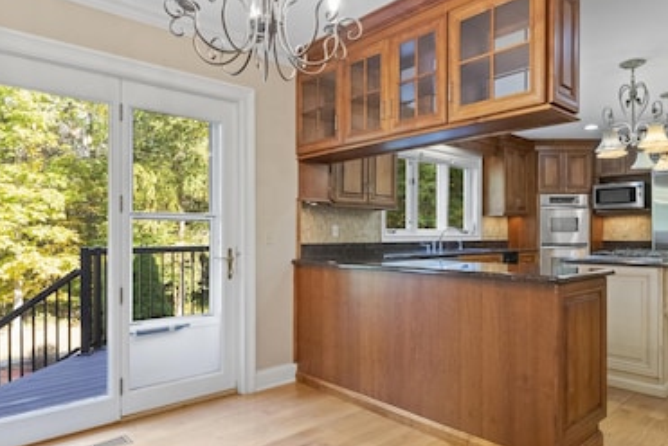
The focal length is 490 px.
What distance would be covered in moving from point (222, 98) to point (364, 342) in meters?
1.91

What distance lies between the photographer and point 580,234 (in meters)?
6.66

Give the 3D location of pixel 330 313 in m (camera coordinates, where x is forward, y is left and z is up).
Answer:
(3.52, 0.02, -0.65)

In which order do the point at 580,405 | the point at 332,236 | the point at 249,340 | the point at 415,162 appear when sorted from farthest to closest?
1. the point at 415,162
2. the point at 332,236
3. the point at 249,340
4. the point at 580,405

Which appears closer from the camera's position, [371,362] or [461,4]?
[461,4]

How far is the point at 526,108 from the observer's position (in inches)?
88.7

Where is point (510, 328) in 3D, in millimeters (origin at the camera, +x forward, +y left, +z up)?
(2417, -889, -528)

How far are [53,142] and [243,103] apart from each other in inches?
47.6

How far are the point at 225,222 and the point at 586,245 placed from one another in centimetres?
535

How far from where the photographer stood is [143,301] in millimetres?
3101

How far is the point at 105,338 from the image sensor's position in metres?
3.12

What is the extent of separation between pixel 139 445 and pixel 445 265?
6.57 feet

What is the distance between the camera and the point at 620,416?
2954 mm

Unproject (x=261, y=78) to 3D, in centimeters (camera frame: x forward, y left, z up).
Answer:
(355, 51, 104)

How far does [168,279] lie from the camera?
3228 mm

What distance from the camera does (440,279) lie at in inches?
109

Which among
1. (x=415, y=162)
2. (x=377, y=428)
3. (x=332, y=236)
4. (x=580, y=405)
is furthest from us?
(x=415, y=162)

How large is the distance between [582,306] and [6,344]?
11.0ft

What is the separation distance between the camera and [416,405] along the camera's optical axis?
286 cm

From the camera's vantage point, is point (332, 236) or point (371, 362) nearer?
point (371, 362)

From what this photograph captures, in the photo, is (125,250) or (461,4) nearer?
(461,4)

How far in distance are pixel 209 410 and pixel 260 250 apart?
3.65ft

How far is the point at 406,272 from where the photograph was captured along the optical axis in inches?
116
